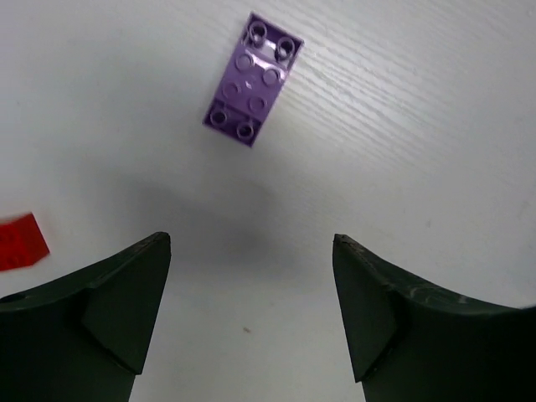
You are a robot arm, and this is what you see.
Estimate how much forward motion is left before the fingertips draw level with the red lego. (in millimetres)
29
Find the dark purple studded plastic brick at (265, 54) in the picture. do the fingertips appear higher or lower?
lower
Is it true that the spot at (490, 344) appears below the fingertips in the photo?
yes
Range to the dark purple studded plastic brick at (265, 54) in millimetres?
175
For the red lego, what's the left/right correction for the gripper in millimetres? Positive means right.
-149
